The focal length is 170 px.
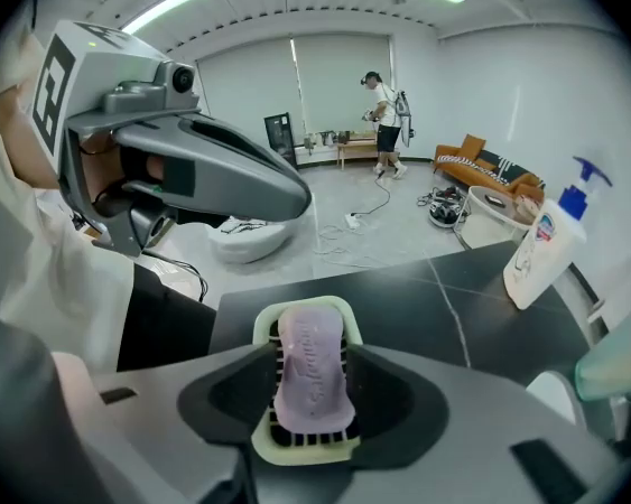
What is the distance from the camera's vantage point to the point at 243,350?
0.278ft

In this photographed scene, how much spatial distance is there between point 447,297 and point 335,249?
44.80 inches

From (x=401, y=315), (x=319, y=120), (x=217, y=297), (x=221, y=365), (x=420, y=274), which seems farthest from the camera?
(x=319, y=120)

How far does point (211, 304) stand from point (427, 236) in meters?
1.744

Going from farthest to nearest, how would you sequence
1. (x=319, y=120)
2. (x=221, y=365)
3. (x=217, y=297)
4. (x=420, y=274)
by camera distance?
(x=319, y=120) → (x=217, y=297) → (x=420, y=274) → (x=221, y=365)

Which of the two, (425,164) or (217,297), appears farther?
(425,164)

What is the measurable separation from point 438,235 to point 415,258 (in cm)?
41.3

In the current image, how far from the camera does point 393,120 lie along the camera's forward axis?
6.039 ft

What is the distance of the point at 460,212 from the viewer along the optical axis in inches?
48.01

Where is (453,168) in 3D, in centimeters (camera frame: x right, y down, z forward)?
(199.9, -122.9, 193.4)

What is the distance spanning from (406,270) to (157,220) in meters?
0.238

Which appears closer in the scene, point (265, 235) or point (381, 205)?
point (265, 235)

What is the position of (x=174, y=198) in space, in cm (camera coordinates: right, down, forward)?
(-6.6, -2.6, 6.3)

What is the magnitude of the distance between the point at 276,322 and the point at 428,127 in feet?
12.875

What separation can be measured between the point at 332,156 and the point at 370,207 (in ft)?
5.728

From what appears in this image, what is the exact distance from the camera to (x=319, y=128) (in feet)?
9.059

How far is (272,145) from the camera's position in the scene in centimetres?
233.2

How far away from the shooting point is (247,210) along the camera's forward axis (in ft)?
0.257

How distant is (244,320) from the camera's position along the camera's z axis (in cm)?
15.4

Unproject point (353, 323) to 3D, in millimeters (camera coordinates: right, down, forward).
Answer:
(31, 57, 126)

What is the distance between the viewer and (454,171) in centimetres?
193.0

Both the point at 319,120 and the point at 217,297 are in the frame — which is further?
the point at 319,120

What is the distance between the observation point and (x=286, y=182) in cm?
8.0
